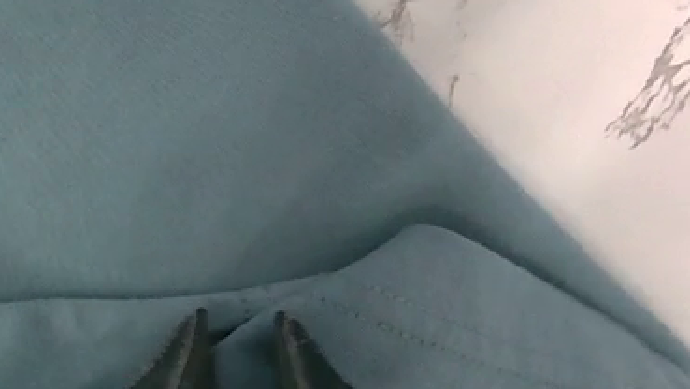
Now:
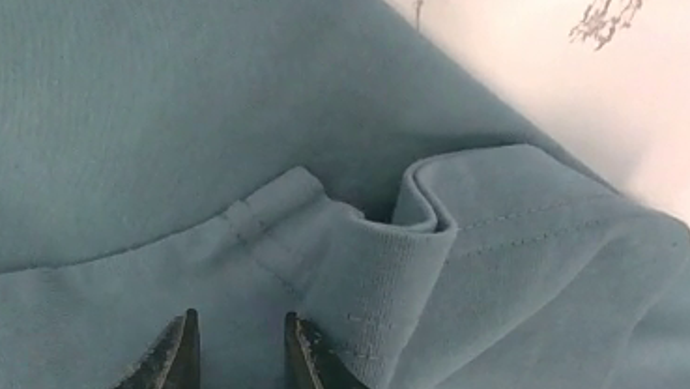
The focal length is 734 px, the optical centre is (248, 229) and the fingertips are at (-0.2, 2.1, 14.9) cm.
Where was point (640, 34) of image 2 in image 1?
[678, 137]
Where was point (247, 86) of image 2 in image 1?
[261, 145]
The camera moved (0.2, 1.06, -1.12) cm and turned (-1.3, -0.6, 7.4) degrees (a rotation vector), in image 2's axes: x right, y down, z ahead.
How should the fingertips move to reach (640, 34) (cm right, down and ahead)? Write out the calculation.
Match in image 1: (678, 137)
Lens distortion: small
With the camera's turn undone = (678, 137) rotated by (1.3, 0.6, -7.4) degrees = (673, 64)
Shift in x = 673 - 640 = 33 px
Pixels from centre = 673 - 248 = 425 px
Depth = (focal length · move right - pixels from centre · move ahead) / shift = (734 · 0.2 - 425 · (-1.12)) / 33 = (146.8 - (-476)) / 33 = 622.8 / 33 = 18.9 cm
Right of the camera = (x - centre x) · depth / focal length = (640 - 248) · 18.9 / 734 = 10.1 cm
Down from the camera = (y - centre y) · depth / focal length = (34 - 229) · 18.9 / 734 = -5.0 cm
Offset = (right, down, depth) - fingertips = (10.1, -5.0, 18.9) - (-0.2, 2.1, 14.9) = (10.3, -7.1, 4.0) cm
If I closed now, would that point be between the fingertips? no
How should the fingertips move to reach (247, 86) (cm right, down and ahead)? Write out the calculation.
Match in image 1: (261, 145)
Lens distortion: small
With the camera's turn undone = (261, 145) rotated by (1.3, 0.6, -7.4) degrees = (257, 127)
Shift in y = 127 - 86 = 41 px
Pixels from centre = 127 - 229 = -102 px
Depth = (focal length · move down - pixels from centre · move ahead) / shift = (734 · 1.06 - (-102) · (-1.12)) / 41 = (778.04 - 114.24) / 41 = 663.8 / 41 = 16.2 cm
Right of the camera = (x - centre x) · depth / focal length = (247 - 248) · 16.2 / 734 = 0.0 cm
Down from the camera = (y - centre y) · depth / focal length = (86 - 229) · 16.2 / 734 = -3.2 cm
Offset = (right, down, depth) - fingertips = (0.0, -3.2, 16.2) - (-0.2, 2.1, 14.9) = (0.2, -5.3, 1.3) cm
If I closed now, would that point be between the fingertips? no
